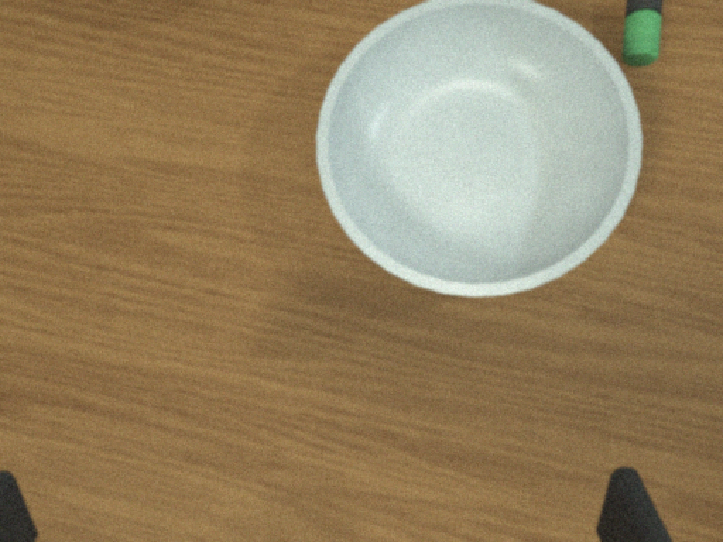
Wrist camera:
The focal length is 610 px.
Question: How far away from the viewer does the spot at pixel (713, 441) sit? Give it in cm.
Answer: Approximately 15.6 cm.

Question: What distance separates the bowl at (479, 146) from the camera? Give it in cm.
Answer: Somewhere near 17.2 cm.

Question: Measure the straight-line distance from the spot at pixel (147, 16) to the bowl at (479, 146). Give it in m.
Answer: Roughly 0.114 m.

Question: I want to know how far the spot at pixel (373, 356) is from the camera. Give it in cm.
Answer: Maybe 16.8 cm.

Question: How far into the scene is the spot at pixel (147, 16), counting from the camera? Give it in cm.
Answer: Roughly 19.5 cm.

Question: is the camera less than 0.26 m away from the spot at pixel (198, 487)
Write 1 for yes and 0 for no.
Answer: 1

